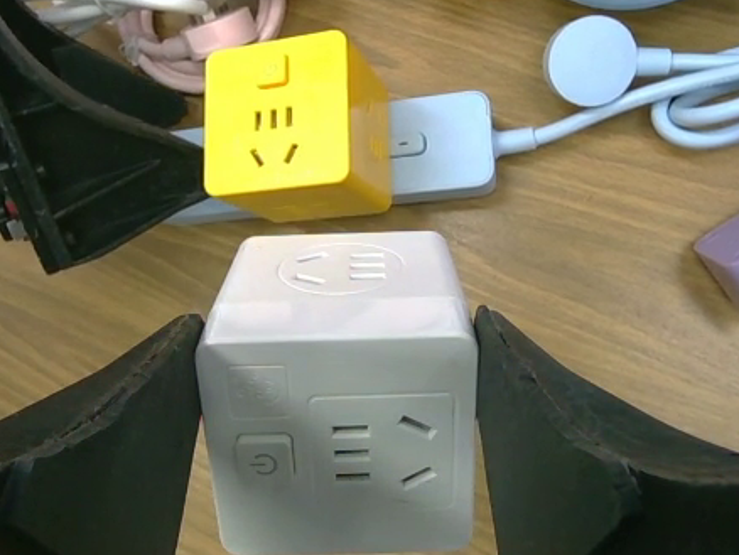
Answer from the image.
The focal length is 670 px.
Not the length, the width: how wide is the white cube socket at (336, 355)?
(a) 4 cm
(b) 6 cm
Answer: (b) 6 cm
What's the yellow cube socket at (296, 107)'s width?
(a) 31 cm
(b) 12 cm
(c) 8 cm
(d) 19 cm
Answer: (c) 8 cm
Can you see whether the white cube socket at (336, 355) or the yellow cube socket at (296, 107) is farther from the camera?
(a) the yellow cube socket
(b) the white cube socket
Answer: (a) the yellow cube socket
What is the direct line distance between the white cube socket at (336, 355) and the yellow cube socket at (296, 107)?
(a) 27 cm
(b) 3 cm
(c) 13 cm
(d) 7 cm
Answer: (c) 13 cm
